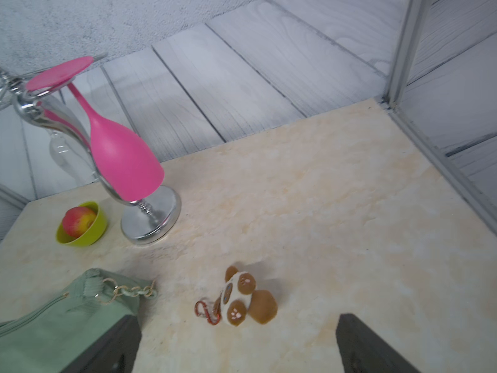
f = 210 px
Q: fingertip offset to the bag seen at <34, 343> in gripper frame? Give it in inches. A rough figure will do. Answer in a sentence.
That's 12 in to the left, 9 in down and 5 in forward.
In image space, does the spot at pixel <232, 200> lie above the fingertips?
Yes.
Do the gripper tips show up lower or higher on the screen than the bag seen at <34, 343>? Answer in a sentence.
The gripper tips are higher in the picture.
